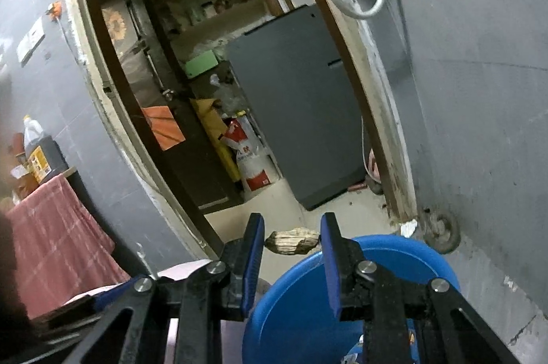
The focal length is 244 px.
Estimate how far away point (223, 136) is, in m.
1.553
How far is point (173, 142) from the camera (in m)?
1.378
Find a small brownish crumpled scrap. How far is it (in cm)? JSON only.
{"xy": [292, 241], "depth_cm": 11.6}
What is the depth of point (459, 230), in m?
0.653
